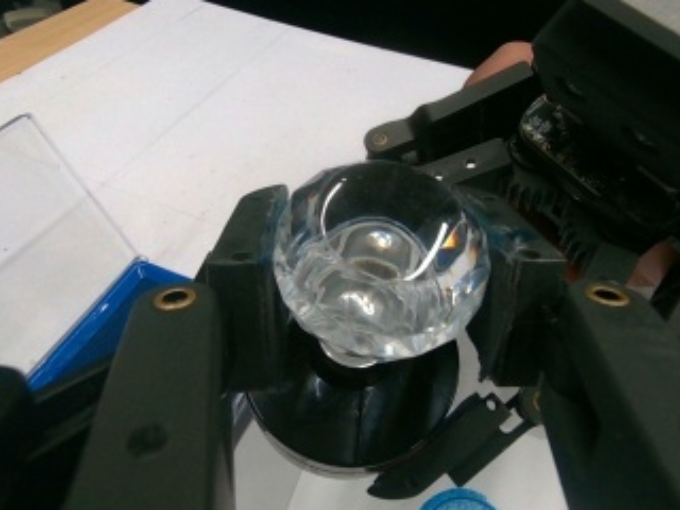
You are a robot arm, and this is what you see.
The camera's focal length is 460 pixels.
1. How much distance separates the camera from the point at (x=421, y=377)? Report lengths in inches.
4.3 inches
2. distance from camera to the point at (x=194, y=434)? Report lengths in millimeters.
52 millimeters
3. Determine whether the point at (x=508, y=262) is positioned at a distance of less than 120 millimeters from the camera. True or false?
true
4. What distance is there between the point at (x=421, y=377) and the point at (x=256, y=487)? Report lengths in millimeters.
117 millimeters
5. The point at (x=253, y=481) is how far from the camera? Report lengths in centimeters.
19.0 centimeters
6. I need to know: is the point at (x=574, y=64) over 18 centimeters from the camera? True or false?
false
